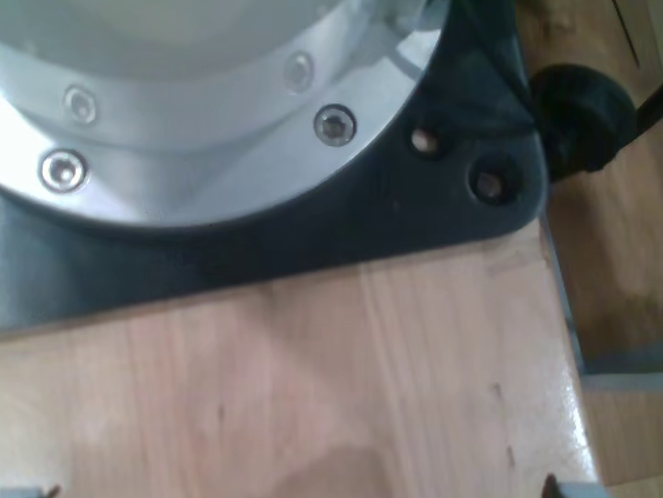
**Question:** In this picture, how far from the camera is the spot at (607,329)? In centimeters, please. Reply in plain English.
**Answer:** The spot at (607,329) sits 95.3 centimeters from the camera.

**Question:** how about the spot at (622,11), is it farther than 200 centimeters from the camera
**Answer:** No.

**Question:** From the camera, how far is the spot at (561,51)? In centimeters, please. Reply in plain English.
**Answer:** The spot at (561,51) has a depth from the camera of 101.3 centimeters.

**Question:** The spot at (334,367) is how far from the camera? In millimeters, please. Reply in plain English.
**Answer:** The spot at (334,367) has a depth from the camera of 181 millimeters.

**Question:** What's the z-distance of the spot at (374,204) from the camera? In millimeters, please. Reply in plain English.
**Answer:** The estimated depth of the spot at (374,204) from the camera is 169 millimeters.

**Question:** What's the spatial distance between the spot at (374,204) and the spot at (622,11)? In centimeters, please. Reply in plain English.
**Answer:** Taking depth into account, the spot at (374,204) and the spot at (622,11) are 96.0 centimeters apart.

